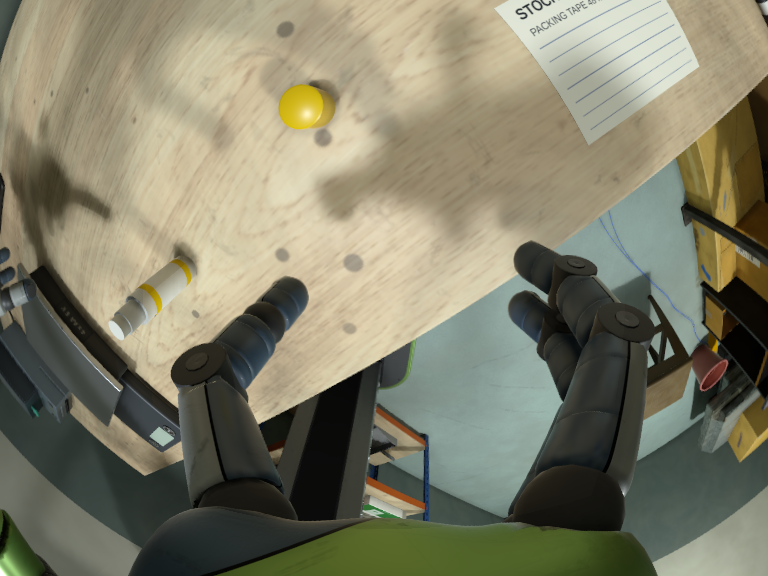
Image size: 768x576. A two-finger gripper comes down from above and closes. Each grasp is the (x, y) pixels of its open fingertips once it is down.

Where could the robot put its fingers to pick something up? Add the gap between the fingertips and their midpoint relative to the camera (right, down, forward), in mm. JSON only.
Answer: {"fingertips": [[306, 145], [321, 70]], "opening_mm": 47, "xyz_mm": [-41, -105, 155]}

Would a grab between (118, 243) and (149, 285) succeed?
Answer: No

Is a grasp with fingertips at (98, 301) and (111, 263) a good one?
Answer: No

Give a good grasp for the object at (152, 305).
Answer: [[124, 279], [162, 329]]

